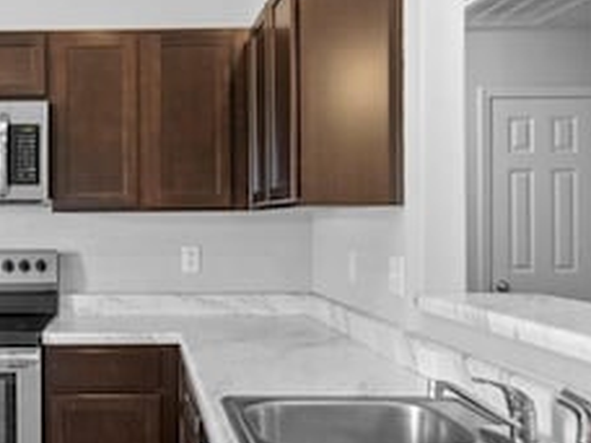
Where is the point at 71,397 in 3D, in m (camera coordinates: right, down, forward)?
(-0.84, 0.66, 3.03)

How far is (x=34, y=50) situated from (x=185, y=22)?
731 millimetres

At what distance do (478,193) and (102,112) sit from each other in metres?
2.63

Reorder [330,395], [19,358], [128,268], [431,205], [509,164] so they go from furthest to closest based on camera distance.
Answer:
[509,164] > [128,268] > [19,358] > [431,205] > [330,395]

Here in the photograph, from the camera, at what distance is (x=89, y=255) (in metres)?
3.63

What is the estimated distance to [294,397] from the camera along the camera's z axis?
1.97 m

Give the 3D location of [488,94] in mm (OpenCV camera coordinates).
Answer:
(1081, -749, 5362)

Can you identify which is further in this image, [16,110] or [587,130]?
[587,130]

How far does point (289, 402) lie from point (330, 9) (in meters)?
1.14

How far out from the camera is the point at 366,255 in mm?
2991

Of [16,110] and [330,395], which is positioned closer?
[330,395]

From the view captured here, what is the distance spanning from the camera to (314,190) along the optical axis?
2441 millimetres

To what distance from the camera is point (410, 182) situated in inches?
96.7

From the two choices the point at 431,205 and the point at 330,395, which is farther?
the point at 431,205

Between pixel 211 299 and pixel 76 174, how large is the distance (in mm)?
834

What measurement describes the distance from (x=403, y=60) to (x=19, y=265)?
188 centimetres

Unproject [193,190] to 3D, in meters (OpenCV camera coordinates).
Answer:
(-0.43, -0.13, 3.44)

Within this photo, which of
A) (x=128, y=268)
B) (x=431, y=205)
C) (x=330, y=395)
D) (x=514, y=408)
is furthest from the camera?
(x=128, y=268)

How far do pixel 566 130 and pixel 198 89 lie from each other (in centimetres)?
279

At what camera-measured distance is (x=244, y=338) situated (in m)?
3.01

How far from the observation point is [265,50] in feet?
9.79

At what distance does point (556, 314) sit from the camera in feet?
5.91

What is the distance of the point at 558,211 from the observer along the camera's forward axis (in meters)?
5.40
